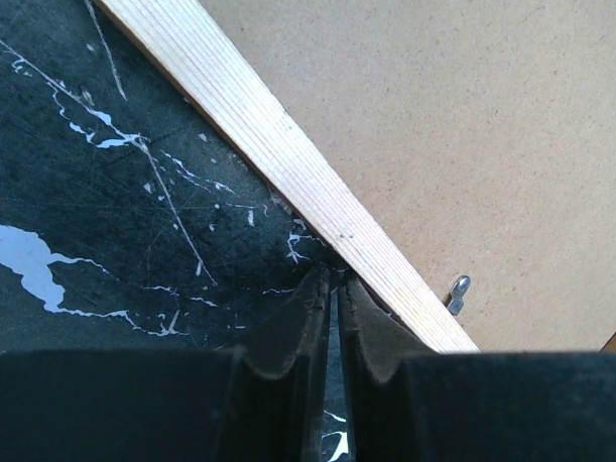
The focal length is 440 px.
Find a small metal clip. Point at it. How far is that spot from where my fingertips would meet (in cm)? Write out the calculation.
Where the fingertips would meet: pixel (331, 276), depth ≈ 14.9 cm
Small metal clip: pixel (455, 303), depth ≈ 17.3 cm
Forward = object depth - fingertip depth = 17.3 - 14.9 = 2.4 cm
Right of the fingertips ≈ 4.8 cm
Down from the fingertips ≈ 1.4 cm
Straight-line distance = √(forward² + right² + down²) = √(2.4² + 4.8² + 1.4²) = 5.5 cm
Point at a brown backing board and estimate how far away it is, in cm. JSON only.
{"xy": [532, 113], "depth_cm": 15.7}
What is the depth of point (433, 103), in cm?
13.6
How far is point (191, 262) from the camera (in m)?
0.127
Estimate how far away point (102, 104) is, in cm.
10.3
